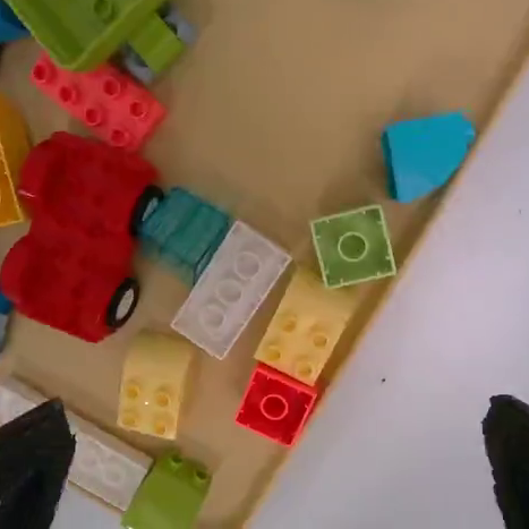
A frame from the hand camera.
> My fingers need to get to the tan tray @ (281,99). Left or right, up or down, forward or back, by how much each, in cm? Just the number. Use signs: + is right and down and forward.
0.2, -5.0, 15.3
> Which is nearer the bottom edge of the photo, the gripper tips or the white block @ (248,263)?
the gripper tips
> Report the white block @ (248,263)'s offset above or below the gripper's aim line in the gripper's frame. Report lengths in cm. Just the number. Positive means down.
2.3
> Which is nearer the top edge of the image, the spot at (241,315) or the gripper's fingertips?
the spot at (241,315)
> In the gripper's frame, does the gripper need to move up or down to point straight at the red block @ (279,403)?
down
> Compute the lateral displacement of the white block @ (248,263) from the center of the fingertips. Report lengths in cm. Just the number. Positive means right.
-1.4
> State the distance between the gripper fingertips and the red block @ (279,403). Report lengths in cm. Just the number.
12.5
